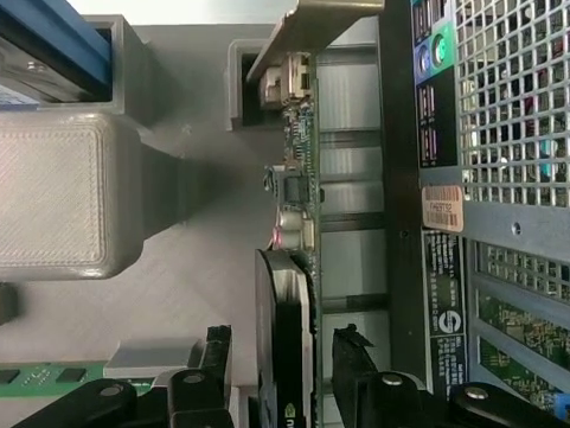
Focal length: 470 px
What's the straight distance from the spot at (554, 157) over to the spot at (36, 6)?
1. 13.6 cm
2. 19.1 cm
1
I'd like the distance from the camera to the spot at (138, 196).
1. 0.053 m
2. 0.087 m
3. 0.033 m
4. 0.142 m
2
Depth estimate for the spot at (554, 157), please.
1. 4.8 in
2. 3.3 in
1
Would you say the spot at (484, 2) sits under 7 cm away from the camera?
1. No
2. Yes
1
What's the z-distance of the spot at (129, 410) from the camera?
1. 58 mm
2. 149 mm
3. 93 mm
3
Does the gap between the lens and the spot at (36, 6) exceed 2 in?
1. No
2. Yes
2
